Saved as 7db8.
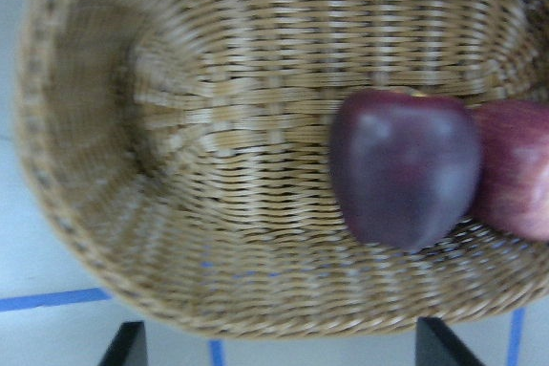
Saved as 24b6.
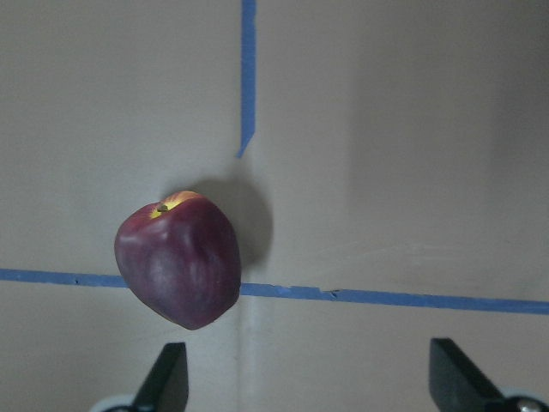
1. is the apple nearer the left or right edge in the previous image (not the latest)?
Right
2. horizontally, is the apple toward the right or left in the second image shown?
Left
